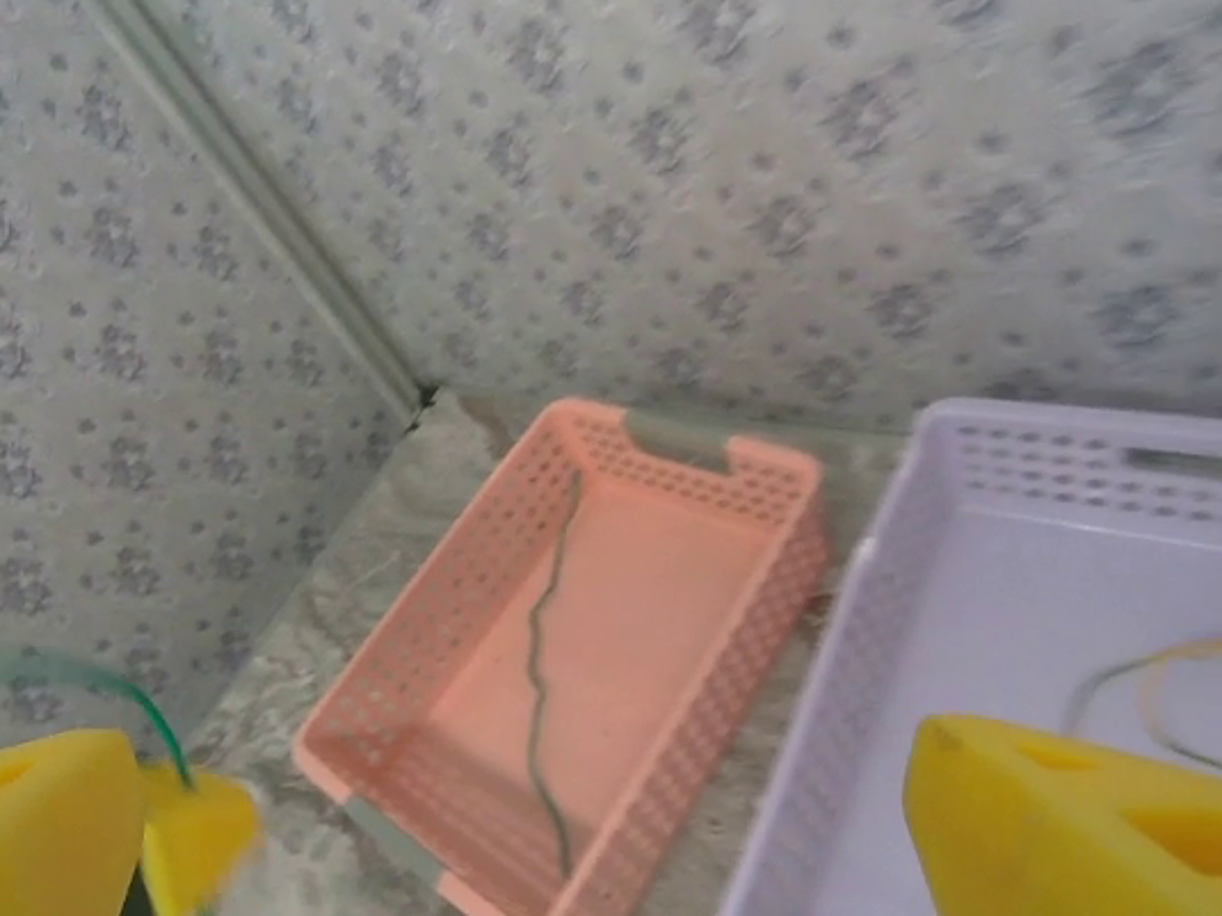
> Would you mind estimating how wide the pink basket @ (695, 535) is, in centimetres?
21.5cm
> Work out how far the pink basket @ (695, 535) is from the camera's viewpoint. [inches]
23.7in
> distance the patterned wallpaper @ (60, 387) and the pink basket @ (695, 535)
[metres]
0.469m
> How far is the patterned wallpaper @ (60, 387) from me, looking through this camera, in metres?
0.652m
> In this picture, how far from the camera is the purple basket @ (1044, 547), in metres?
0.489m
